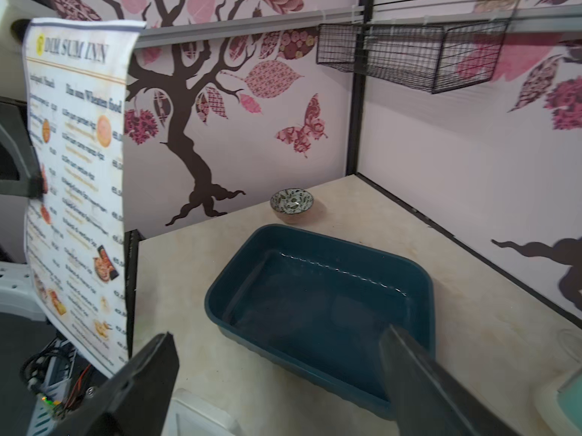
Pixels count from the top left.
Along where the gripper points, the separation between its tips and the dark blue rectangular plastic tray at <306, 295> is 12 inches.
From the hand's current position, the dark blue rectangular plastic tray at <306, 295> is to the right.
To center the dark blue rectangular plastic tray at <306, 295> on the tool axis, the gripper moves 2 inches right and 11 inches down.
